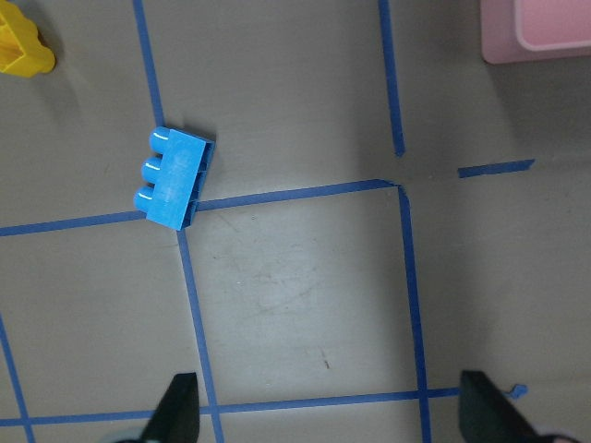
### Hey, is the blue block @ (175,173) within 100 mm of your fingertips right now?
No

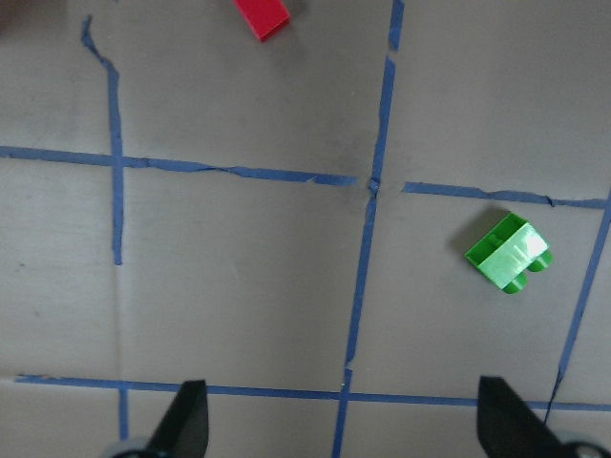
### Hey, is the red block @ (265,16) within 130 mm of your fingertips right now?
No

